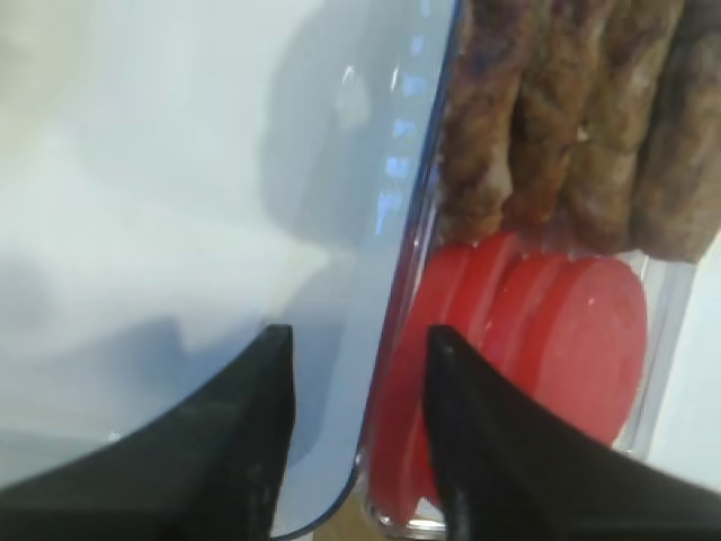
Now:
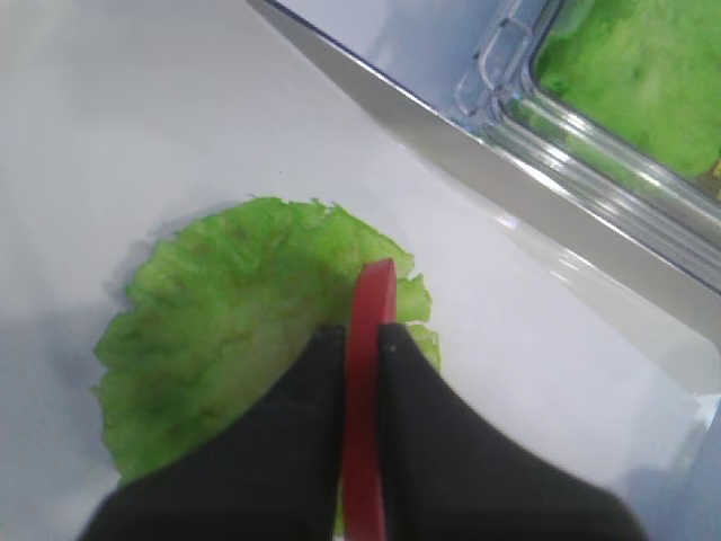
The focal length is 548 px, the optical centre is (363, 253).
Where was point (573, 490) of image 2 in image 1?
on the gripper
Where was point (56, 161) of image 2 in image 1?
out of view
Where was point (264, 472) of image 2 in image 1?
on the gripper
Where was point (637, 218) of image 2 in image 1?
out of view
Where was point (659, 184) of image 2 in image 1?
out of view
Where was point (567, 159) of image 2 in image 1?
out of view
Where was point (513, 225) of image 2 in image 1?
out of view
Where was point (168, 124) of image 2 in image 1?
out of view
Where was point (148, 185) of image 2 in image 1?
out of view
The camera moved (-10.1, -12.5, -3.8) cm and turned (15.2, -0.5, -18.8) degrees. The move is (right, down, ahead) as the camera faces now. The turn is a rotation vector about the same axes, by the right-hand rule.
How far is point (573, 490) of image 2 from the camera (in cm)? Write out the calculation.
In image 1: it moves with the camera, so can't triangulate
Depth ≈ 5.8 cm
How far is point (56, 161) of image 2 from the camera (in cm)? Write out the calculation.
In image 1: out of view, so can't triangulate
Depth ≈ 20.3 cm
